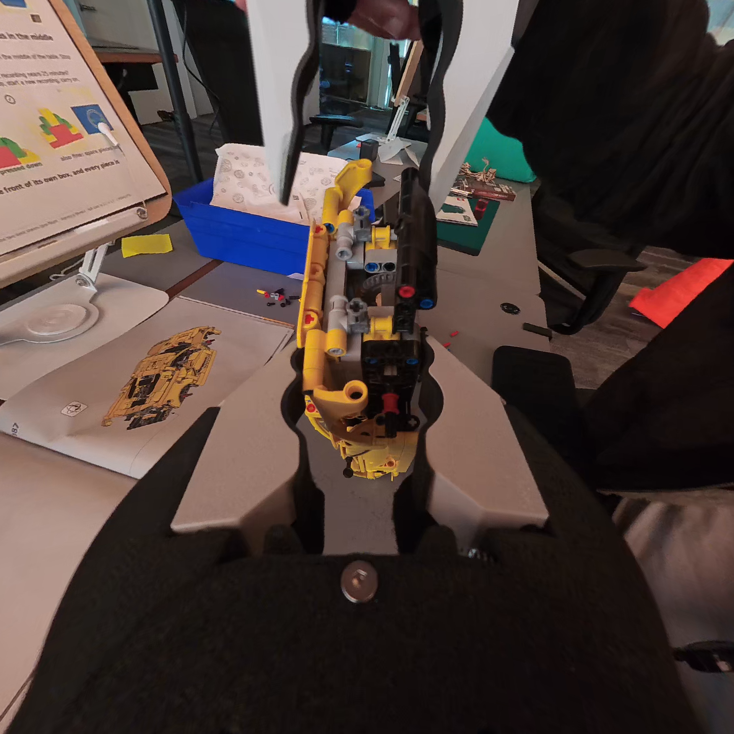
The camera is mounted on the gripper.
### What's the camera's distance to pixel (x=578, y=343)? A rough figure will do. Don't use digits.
One hundred sixty-eight centimetres.

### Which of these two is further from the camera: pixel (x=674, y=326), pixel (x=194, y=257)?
Pixel (x=194, y=257).

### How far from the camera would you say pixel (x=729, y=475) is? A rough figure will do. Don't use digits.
Twenty-one centimetres.

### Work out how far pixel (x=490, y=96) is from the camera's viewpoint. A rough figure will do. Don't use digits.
Eleven centimetres.

